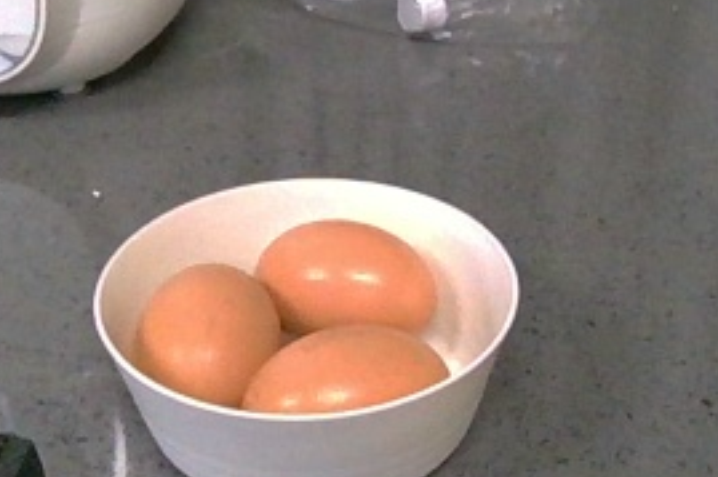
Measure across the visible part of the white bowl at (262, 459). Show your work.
Physical size: about 11.0 cm
Edge pixels: (105, 345), (497, 345)
Size in pixels = 497 - 105 = 392 px
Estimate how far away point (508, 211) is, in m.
0.43
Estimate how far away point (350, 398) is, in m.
0.27
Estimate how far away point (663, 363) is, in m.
0.35
